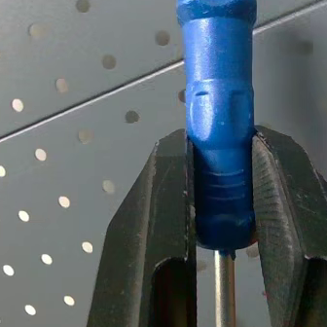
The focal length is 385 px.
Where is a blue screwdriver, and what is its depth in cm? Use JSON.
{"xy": [217, 67], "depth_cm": 9.0}
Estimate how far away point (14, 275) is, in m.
0.197
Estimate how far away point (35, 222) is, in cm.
19.0
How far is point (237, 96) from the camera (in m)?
0.090
